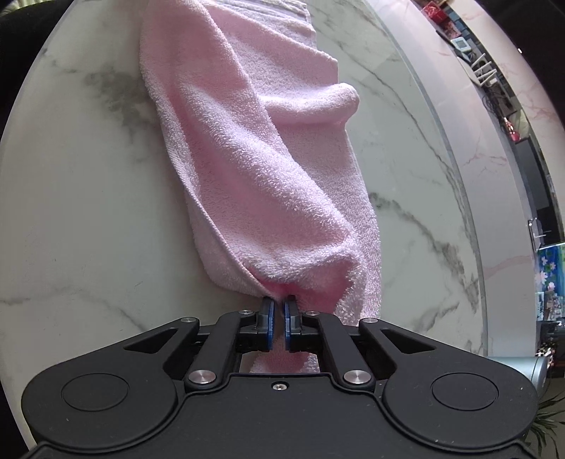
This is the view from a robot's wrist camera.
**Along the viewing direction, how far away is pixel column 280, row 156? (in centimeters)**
Somewhere near 15.3 cm.

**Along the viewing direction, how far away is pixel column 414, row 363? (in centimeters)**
Somewhere near 5.8 cm.

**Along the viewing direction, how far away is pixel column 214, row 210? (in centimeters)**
Somewhere near 15.1 cm.

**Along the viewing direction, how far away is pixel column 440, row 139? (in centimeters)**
Somewhere near 35.0 cm.

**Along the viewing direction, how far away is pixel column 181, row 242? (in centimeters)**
Somewhere near 17.2 cm.

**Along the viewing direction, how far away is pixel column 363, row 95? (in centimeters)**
Somewhere near 29.0 cm.

